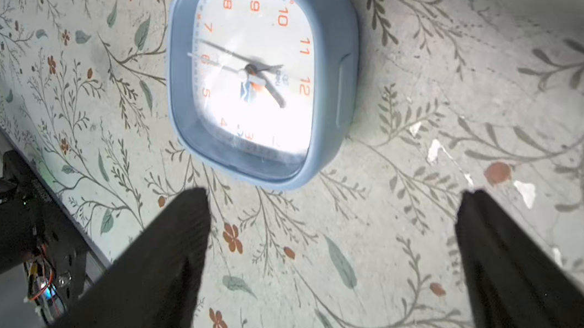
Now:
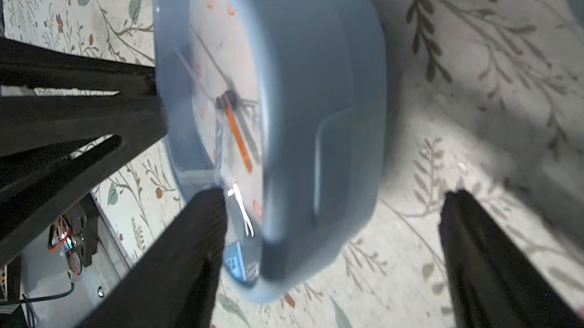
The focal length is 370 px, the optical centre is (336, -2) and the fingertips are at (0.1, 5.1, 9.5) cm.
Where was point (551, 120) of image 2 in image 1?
[456, 54]
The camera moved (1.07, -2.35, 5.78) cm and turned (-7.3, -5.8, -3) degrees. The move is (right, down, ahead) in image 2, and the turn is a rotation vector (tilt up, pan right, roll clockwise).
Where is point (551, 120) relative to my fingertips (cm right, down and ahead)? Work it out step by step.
In image 1: (456, 54)
Lens distortion: small
With the camera's turn undone = (456, 54) rotated by (7.3, 5.8, 3) degrees = (495, 15)
Disparity in y = 15 - 120 = -105 px
Pixels from centre = 15 - (-2) = 17 px
Depth = (focal length * move down - pixels from centre * move ahead) / disparity = (370 * (-2.35) - 17 * 5.78) / (-105) = (-869.5 - 98.26) / (-105) = -967.76 / (-105) = 9.2 cm
Right of the camera = (x - centre x) * depth / focal length = (551 - 336) * 9.2 / 370 = 5.3 cm
Down from the camera = (y - centre y) * depth / focal length = (120 - (-2)) * 9.2 / 370 = 3.0 cm
From the fingertips = (right, down, depth) - fingertips = (5.3, 3.0, 9.2) - (0.1, 5.1, 9.5) = (5.2, -2.1, -0.3) cm
Would the fingertips close on that exact spot? no
